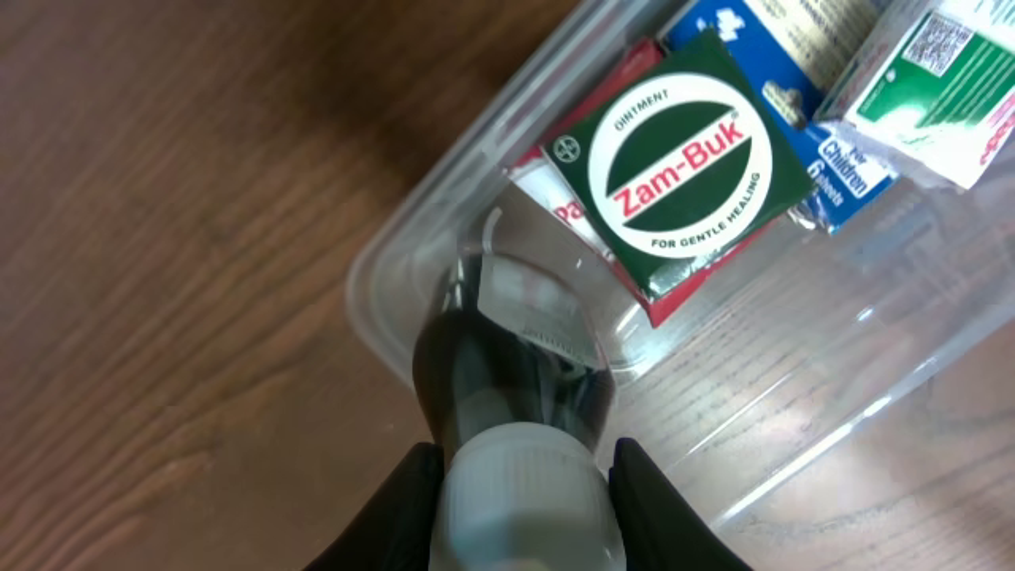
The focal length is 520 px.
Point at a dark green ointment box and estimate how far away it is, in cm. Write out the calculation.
Pixel: (682, 168)
Edge pixels: (595, 227), (763, 108)
Apparent size = √((763 - 595)² + (227 - 108)²) = 206 px
Actual size ≈ 6.2 cm
Distance = focal length × actual size / apparent size = 520 × 6.2 / 206 = 15.7 cm
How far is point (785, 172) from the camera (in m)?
0.158
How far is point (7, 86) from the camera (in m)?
0.239
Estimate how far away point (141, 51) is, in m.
0.231
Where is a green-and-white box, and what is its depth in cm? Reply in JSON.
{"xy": [922, 100], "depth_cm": 16.0}
